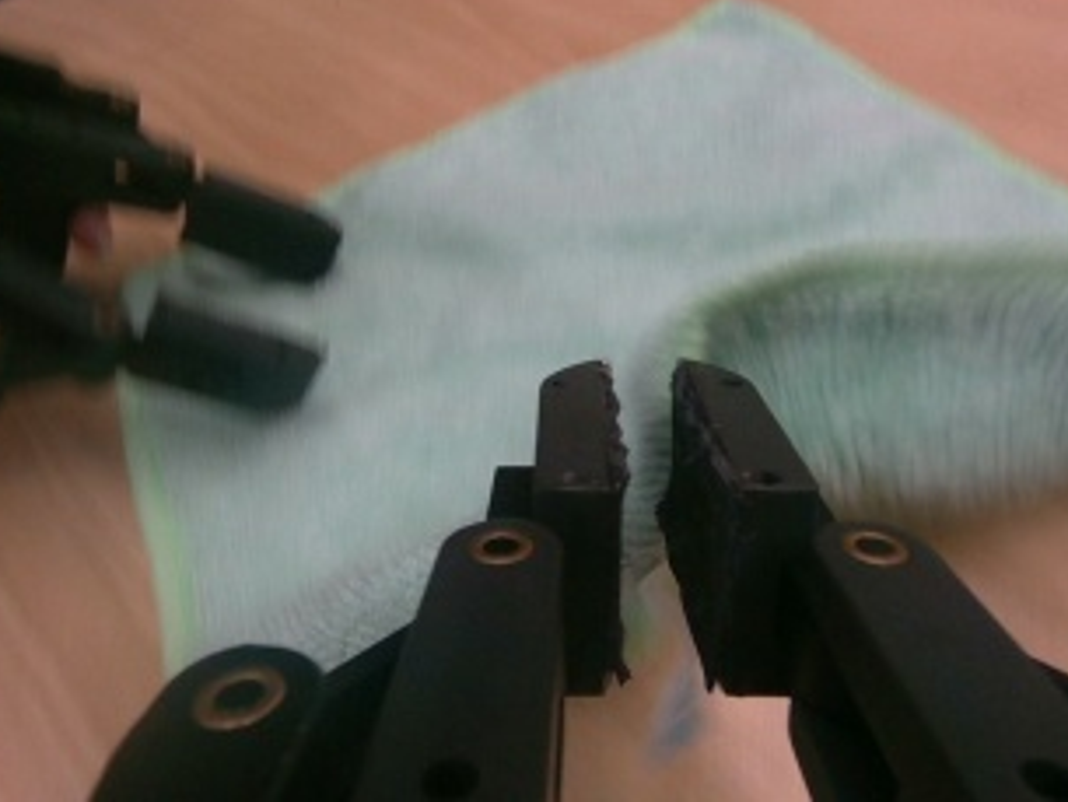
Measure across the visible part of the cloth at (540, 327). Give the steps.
Physical span ~ 25.9 cm
Edges: (131, 449), (1044, 178)
Span in pixels = sqrt((1044 - 131)**2 + (449 - 178)**2) = 952 px
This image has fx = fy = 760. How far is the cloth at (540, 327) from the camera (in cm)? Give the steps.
Depth = focal length * physical span / span in pixels = 760 * 25.9 / 952 = 20.7 cm
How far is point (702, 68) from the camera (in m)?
0.264
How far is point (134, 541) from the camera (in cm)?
18.4
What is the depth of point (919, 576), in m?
0.065
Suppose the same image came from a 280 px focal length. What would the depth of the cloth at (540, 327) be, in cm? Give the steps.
Depth = focal length * physical span / span in pixels = 280 * 25.9 / 952 = 7.6 cm
